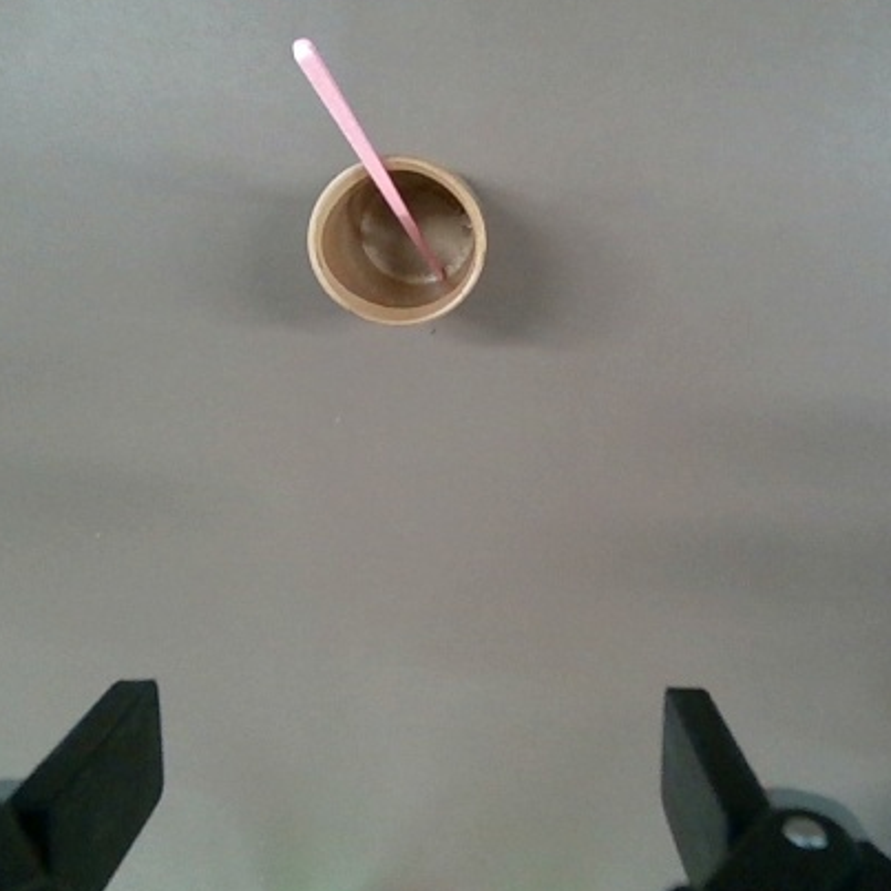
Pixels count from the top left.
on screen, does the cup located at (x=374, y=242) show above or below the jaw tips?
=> The cup located at (x=374, y=242) appears above the jaw tips in the image.
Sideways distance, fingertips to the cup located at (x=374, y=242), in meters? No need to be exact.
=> From here, 0.05m left.
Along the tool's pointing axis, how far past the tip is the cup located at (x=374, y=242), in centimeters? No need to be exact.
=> 37cm from the fingertips.
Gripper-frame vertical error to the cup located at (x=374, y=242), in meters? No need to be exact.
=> Shift 0.11m up.
